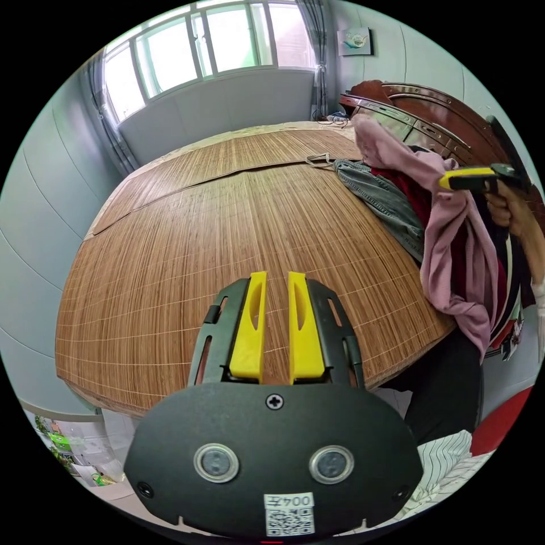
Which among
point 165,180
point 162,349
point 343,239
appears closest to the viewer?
point 162,349

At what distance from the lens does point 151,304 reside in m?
0.43

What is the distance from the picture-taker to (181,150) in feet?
4.06

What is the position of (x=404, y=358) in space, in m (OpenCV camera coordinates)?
(0.354, 0.220, 0.313)

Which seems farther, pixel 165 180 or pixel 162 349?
pixel 165 180

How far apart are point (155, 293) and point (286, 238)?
48.3 centimetres

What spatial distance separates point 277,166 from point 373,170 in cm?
49.9

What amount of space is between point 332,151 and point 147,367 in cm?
145.2

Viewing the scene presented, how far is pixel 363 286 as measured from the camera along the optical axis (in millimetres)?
418

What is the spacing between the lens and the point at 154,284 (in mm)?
470

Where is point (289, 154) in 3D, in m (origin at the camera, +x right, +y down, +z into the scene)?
(0.100, -0.772, 0.831)

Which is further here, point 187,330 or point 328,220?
point 328,220

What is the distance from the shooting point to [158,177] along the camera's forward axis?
0.94 metres

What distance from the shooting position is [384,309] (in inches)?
15.01

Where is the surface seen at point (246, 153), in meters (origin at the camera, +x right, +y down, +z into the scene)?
(-0.191, -0.849, 0.895)

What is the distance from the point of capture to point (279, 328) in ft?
1.26

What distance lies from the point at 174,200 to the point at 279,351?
34.33 inches

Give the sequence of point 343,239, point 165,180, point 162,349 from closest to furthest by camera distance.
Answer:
1. point 162,349
2. point 343,239
3. point 165,180

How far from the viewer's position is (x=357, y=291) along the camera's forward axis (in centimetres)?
41.3

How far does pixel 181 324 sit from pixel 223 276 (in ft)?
0.62

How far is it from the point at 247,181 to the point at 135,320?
76.1 centimetres

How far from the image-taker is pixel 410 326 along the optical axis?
348mm
